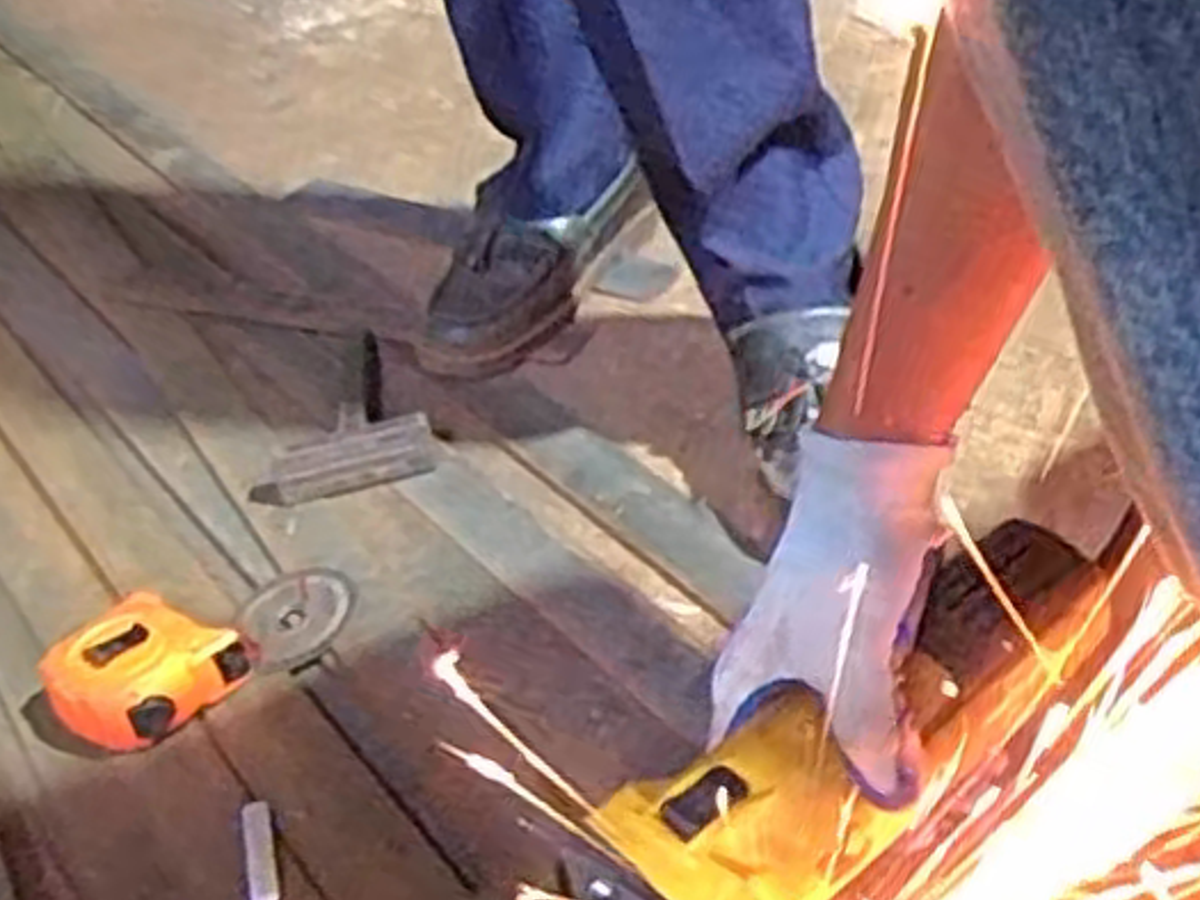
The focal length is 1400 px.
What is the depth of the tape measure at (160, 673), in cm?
75.0
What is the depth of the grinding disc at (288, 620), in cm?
79.3
